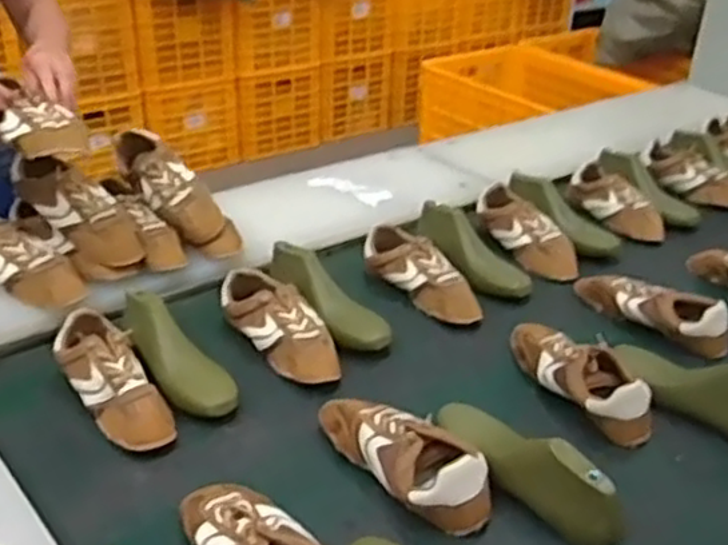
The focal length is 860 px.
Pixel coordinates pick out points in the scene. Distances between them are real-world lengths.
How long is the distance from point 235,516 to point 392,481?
0.181 m

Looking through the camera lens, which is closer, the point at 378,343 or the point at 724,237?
the point at 378,343

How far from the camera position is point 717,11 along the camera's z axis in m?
2.343

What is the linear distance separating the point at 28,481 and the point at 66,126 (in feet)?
1.551

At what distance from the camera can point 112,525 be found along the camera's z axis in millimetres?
897

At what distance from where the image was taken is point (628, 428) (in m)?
1.048

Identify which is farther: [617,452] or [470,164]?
[470,164]

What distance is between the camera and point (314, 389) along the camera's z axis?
1129 millimetres

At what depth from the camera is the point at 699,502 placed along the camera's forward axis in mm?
963

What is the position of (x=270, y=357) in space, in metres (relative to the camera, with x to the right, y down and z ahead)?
(-0.127, 0.119, 1.178)

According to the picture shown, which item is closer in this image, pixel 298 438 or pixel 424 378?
pixel 298 438

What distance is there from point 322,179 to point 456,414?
2.281 ft

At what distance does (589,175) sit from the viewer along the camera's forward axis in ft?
5.498

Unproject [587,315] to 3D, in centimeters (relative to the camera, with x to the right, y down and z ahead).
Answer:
(34.6, 6.9, 131.9)

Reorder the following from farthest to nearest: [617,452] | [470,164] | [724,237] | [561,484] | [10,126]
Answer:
1. [470,164]
2. [724,237]
3. [10,126]
4. [617,452]
5. [561,484]

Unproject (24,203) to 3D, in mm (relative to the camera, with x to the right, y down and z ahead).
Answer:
(-496, -97, 1292)

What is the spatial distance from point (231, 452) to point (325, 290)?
309 mm

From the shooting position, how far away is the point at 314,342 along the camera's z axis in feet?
3.754

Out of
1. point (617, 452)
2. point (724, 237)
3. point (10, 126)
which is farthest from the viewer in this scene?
point (724, 237)

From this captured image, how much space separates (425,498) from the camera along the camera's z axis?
89.8 cm

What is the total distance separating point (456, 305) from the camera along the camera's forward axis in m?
1.282

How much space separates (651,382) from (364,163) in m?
0.884

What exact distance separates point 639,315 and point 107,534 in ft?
2.650
